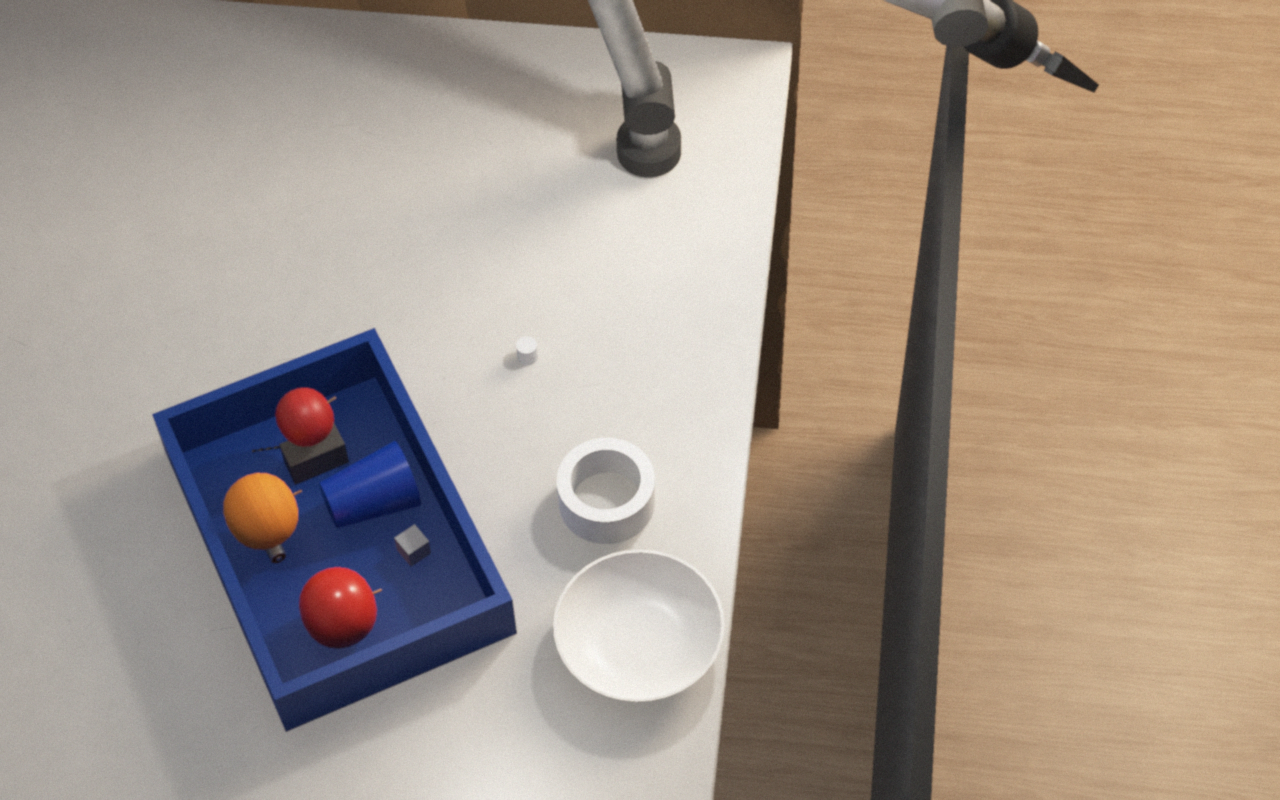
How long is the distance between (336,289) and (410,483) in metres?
0.329

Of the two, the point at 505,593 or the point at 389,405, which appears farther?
the point at 389,405

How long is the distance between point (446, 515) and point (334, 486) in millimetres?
126

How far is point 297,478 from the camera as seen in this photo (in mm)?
2572

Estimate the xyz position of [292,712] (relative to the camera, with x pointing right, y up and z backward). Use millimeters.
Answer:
(-353, -318, -2394)

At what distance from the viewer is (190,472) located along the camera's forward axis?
8.226ft

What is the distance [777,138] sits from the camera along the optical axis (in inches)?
111.89

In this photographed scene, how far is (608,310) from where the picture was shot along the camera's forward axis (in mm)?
2706

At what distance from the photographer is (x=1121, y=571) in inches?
138.42

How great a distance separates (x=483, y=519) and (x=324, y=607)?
22.8cm

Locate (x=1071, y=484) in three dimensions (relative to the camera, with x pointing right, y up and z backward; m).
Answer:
(0.660, -0.129, -3.601)

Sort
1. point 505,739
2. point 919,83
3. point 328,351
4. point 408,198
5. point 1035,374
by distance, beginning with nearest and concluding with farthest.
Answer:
point 505,739 → point 328,351 → point 408,198 → point 1035,374 → point 919,83

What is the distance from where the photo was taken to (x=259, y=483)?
97.15 inches

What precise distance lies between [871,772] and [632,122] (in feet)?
3.614

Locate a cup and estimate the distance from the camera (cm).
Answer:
[371, 488], 250.0 cm

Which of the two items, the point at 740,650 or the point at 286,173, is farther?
the point at 740,650

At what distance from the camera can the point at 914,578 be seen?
99.51 inches

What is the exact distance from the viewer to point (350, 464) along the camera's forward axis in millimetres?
2594
